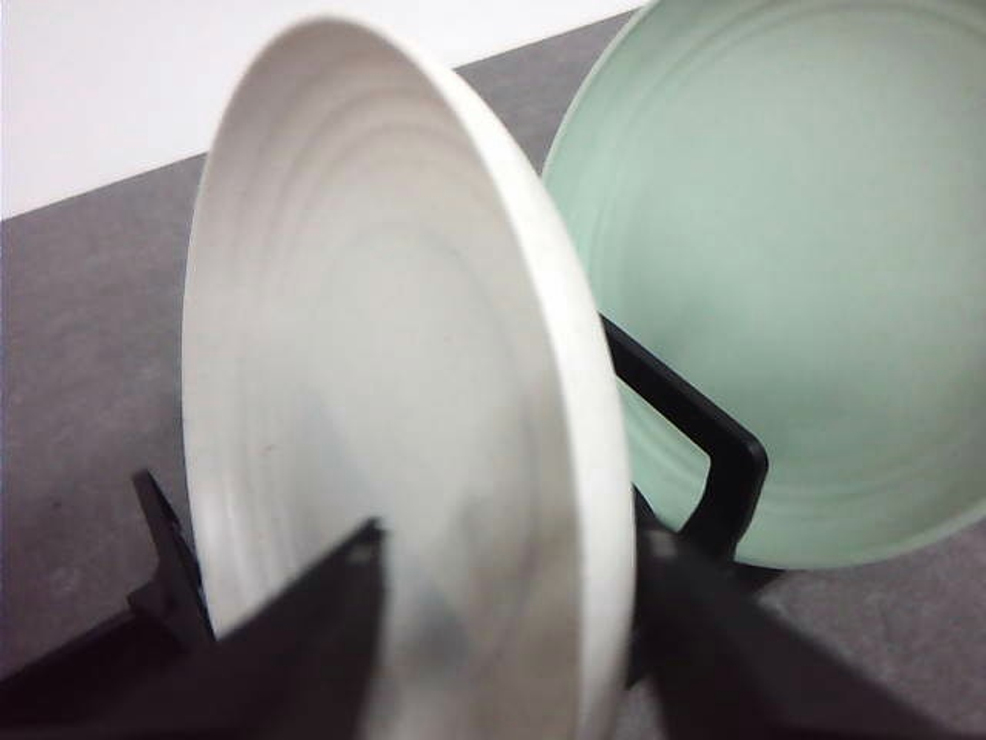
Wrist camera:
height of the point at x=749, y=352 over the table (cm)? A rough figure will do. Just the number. 6
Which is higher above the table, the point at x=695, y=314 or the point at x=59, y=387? point at x=695, y=314
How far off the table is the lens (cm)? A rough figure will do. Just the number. 23
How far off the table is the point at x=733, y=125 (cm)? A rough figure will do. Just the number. 12
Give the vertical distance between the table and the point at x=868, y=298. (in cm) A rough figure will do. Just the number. 9
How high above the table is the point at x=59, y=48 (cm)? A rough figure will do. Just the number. 9
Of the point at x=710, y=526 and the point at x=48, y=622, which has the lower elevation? point at x=48, y=622
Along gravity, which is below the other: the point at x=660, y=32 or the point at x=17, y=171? point at x=17, y=171
